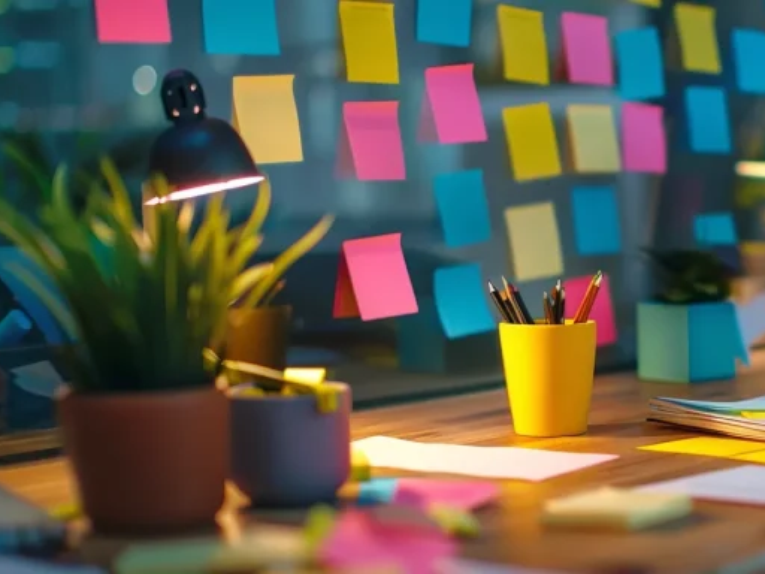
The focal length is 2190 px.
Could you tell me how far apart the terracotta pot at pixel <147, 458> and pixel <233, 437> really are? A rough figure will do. 0.1 meters
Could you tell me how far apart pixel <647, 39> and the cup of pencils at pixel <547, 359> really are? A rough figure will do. 0.8 meters
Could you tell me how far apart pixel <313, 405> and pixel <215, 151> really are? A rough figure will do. 0.3 meters
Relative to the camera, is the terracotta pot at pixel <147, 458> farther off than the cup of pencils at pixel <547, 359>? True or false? false
